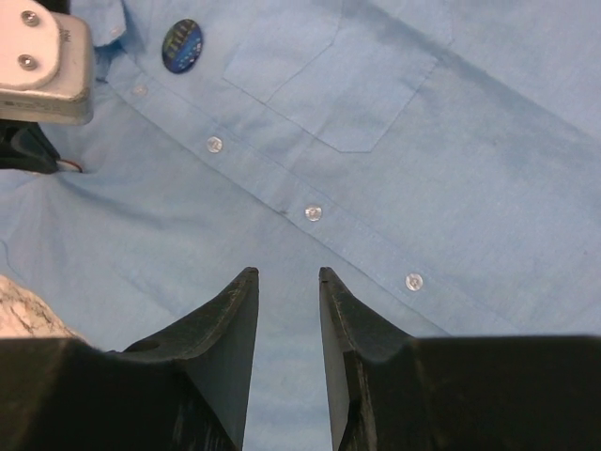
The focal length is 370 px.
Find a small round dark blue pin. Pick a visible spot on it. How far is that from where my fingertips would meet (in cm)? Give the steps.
Where the fingertips would meet: pixel (287, 276), depth ≈ 14.9 cm
Small round dark blue pin: pixel (182, 44), depth ≈ 29.3 cm
Forward = object depth - fingertip depth = 29.3 - 14.9 = 14.4 cm
Right of the fingertips ≈ -9.0 cm
Down from the fingertips ≈ -16.6 cm
Straight-line distance = √(forward² + right² + down²) = √(14.4² + (-9.0)² + (-16.6)²) = 23.7 cm
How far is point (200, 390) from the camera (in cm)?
6.8
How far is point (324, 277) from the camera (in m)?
0.133
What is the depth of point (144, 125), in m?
0.289
